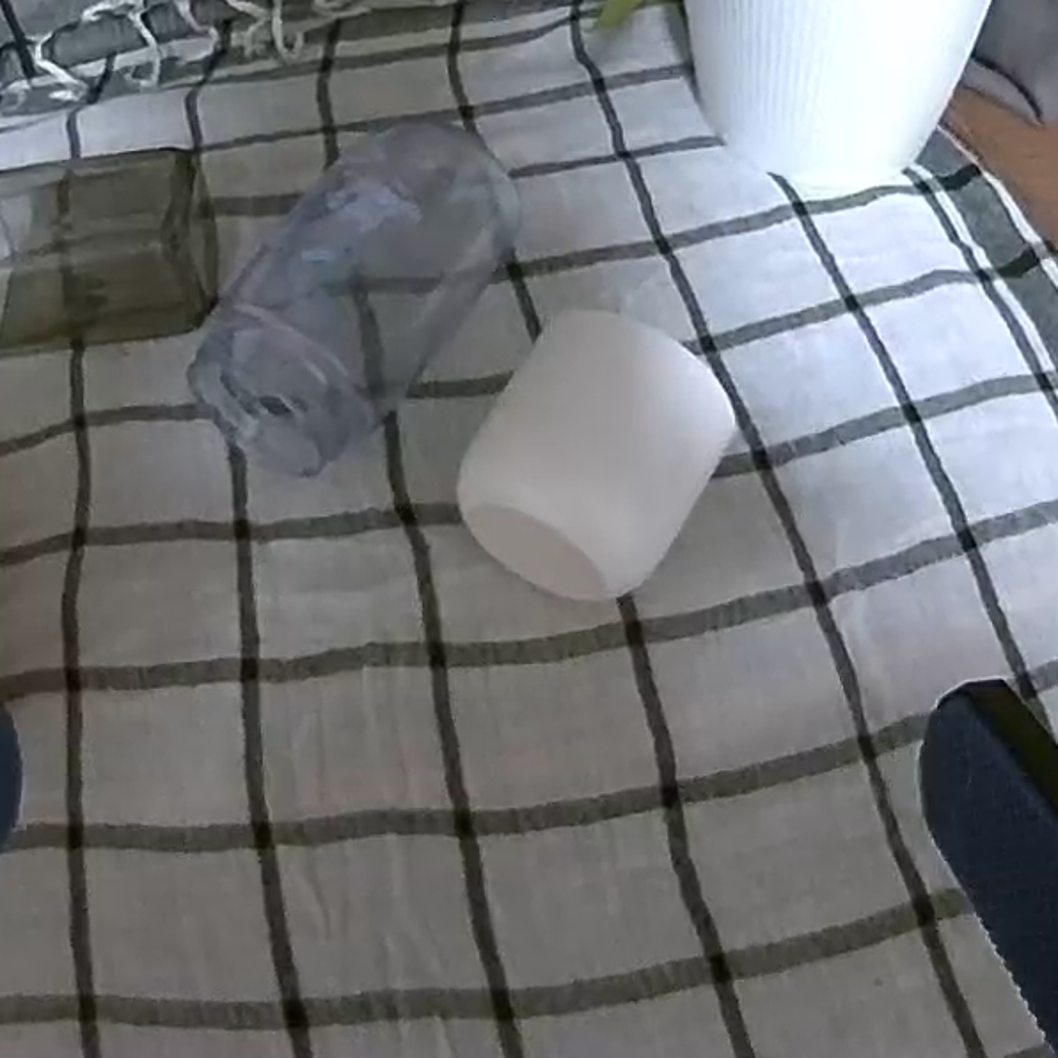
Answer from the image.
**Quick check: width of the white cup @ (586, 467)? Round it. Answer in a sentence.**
It measures about 6 cm.

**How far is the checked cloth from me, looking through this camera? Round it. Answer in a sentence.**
It's roughly 25 cm from the lens.

